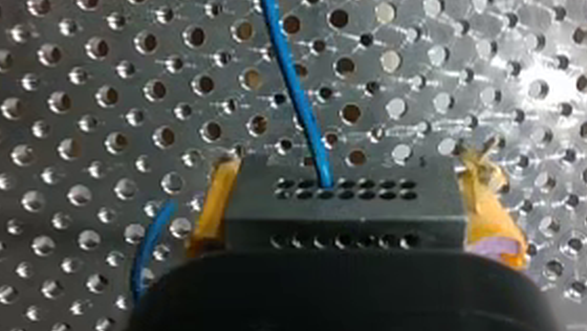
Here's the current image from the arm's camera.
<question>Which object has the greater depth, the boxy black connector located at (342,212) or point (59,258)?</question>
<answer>point (59,258)</answer>
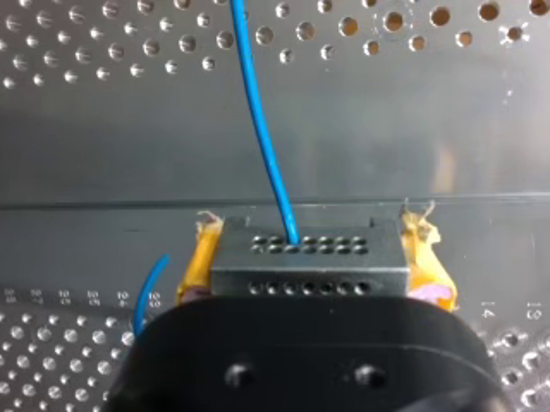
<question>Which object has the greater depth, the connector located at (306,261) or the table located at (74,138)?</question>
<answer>the table</answer>
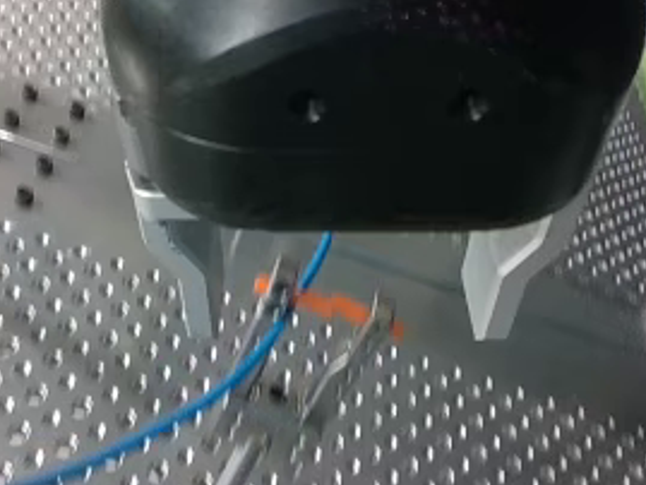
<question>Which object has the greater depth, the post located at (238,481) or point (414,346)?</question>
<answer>point (414,346)</answer>
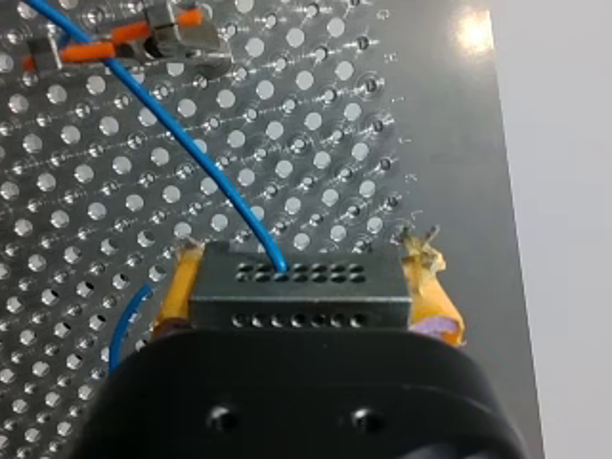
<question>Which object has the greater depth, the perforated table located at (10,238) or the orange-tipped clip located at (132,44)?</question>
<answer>the perforated table</answer>
